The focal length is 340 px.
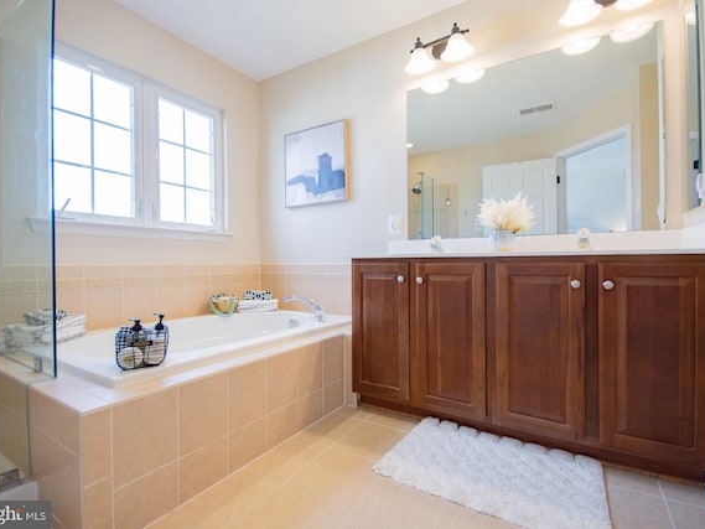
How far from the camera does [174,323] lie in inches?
87.8

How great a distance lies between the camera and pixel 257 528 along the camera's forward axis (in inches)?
43.3

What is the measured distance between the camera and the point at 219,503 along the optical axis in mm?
1222

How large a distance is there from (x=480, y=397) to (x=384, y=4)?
227 cm

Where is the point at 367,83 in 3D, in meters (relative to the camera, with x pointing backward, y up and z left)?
(-2.41, 1.27, -0.11)

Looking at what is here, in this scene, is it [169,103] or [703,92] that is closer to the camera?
[703,92]

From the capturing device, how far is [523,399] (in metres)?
1.45

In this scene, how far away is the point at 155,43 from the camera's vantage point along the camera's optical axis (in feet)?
7.55

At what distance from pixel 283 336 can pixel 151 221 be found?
4.25 feet

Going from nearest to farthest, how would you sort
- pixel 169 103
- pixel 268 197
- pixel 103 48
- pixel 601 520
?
pixel 601 520
pixel 103 48
pixel 169 103
pixel 268 197

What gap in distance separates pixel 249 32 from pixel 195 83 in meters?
0.55

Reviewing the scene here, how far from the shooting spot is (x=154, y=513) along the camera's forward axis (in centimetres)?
114

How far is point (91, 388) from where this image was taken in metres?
1.17

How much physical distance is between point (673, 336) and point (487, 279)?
2.15ft

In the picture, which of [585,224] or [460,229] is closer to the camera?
[585,224]

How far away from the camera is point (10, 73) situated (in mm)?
1614

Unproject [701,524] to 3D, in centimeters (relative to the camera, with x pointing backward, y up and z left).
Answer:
(-105, -82, -110)

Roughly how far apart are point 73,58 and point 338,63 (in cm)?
160

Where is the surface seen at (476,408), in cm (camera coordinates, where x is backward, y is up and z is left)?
(-155, -66, -57)

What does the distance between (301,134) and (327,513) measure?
8.01 feet

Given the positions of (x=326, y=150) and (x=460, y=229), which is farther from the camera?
(x=326, y=150)

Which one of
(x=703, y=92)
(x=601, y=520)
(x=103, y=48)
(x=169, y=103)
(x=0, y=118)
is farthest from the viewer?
(x=169, y=103)

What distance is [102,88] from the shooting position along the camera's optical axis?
2.11 metres
